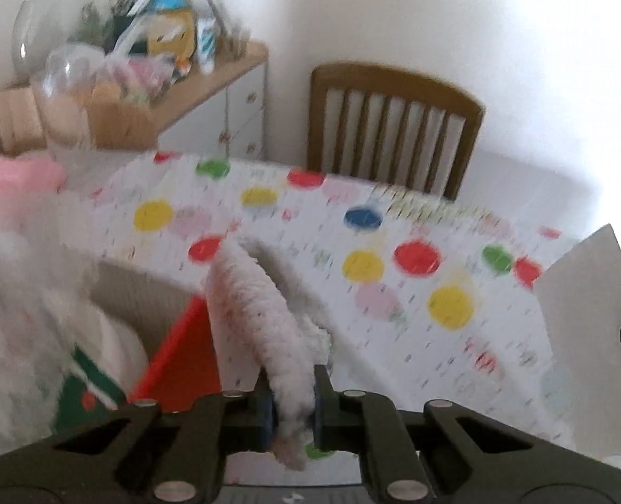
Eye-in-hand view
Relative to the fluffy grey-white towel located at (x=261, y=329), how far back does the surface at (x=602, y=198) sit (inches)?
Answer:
34.3 inches.
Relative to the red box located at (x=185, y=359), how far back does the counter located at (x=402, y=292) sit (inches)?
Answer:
7.1 inches.
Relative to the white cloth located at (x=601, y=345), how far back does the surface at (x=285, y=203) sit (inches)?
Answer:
9.3 inches.
